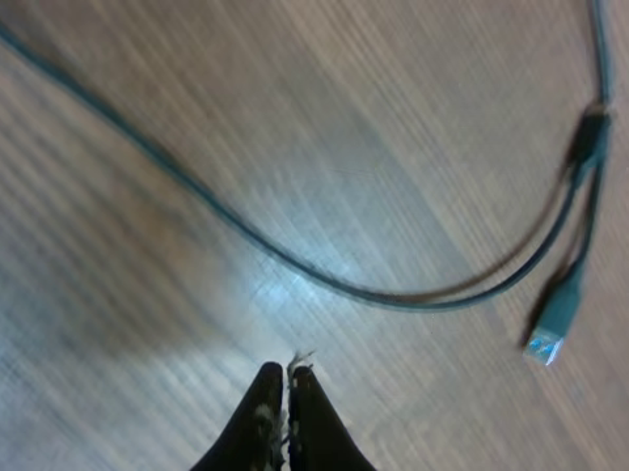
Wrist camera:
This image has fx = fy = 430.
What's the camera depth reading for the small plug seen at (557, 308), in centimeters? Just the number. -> 20.9
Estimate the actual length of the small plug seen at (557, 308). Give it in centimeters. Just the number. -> 4.8
